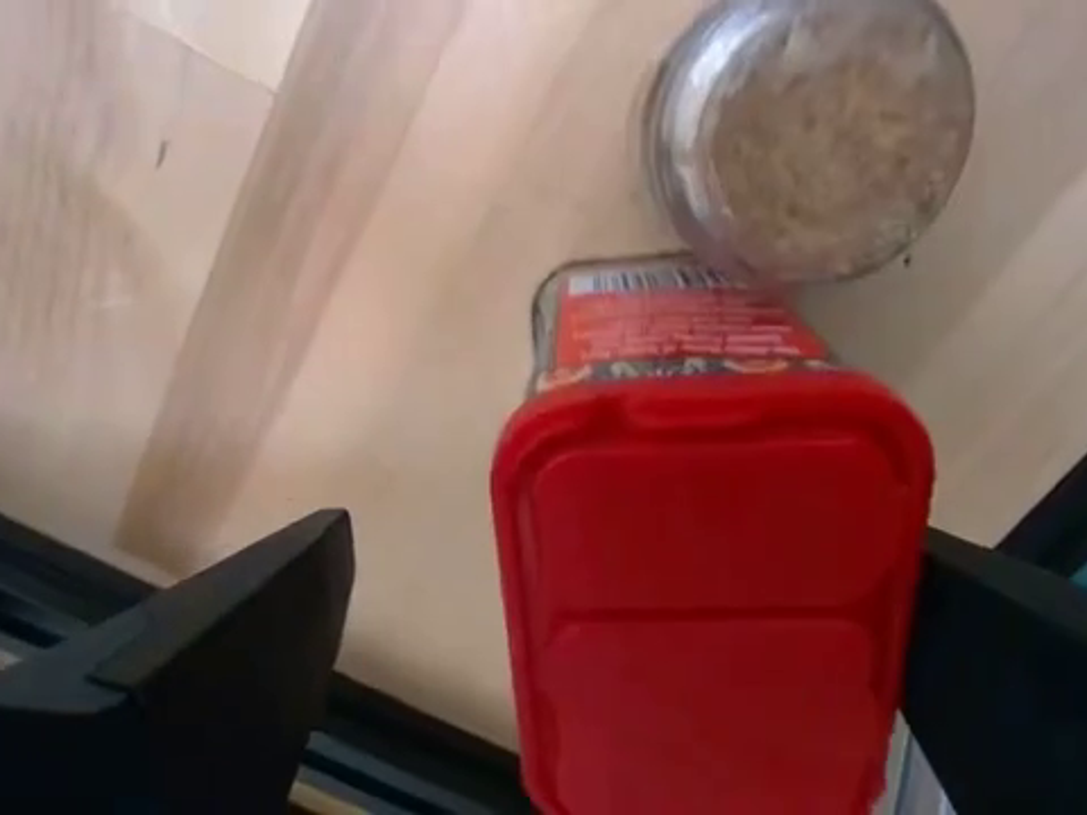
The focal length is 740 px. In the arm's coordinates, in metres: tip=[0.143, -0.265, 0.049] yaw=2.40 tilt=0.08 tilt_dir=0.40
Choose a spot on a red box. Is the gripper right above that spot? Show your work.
Red box: pixel (714, 592)
Spot straight below the gripper: (585, 542)
Gap right in the image ≈ 0.012 m
Gap up in the image ≈ 0.012 m (measured parallel to the ground, though from here the point appears below the landing spot)
Image right, in the arm's axes = (cos(yaw), sin(yaw)) = (cos(2.40), sin(2.40)) = (-0.737, 0.675)
Image up, in the arm's axes = (-sin(yaw), cos(yaw)) = (-0.675, -0.737)
Move = gap right * image right + gap up * image up = 0.012 * (-0.737, 0.675) + 0.012 * (-0.675, -0.737) = (-0.017, -0.001) m
Goal = tip + move = (0.143, -0.265) + (-0.017, -0.001) = (0.126, -0.266) m
Distance to move = sqrt((-0.017)^2 + (-0.001)^2) = 0.017 m
Lined up (within 0.02 m)? 0.017 < 0.02, so yes
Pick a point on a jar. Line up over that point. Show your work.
Jar: pixel (811, 132)
Spot straight below the gripper: (585, 542)
Gap right in the image ≈ 0.024 m
Gap up in the image ≈ 0.057 m
Image right, in the arm's axes = (cos(yaw), sin(yaw)) = (cos(2.40), sin(2.40)) = (-0.737, 0.675)
Image up, in the arm's axes = (-sin(yaw), cos(yaw)) = (-0.675, -0.737)
Move = gap right * image right + gap up * image up = 0.024 * (-0.737, 0.675) + 0.057 * (-0.675, -0.737) = (-0.056, -0.026) m
Goal = tip + move = (0.143, -0.265) + (-0.056, -0.026) = (0.087, -0.291) m
Distance to move = sqrt((-0.056)^2 + (-0.026)^2) = 0.062 m
Lined up before the move (within 0.02 m)? 0.062 >= 0.02, so no
